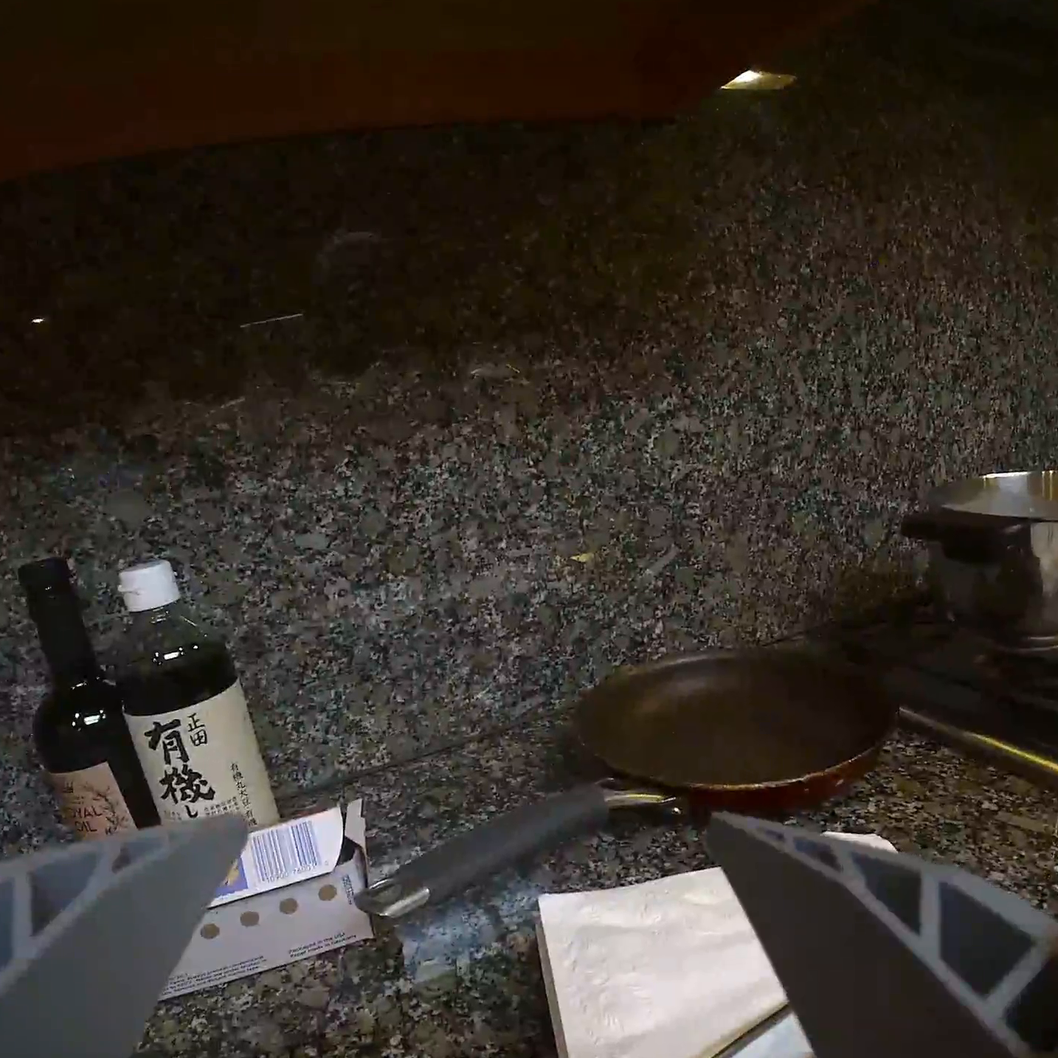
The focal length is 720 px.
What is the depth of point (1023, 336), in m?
0.71
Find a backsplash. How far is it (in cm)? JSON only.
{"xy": [472, 417], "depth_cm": 52.4}
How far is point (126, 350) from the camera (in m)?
0.44
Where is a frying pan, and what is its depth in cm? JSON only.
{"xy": [761, 732], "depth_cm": 48.2}
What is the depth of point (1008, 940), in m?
0.07
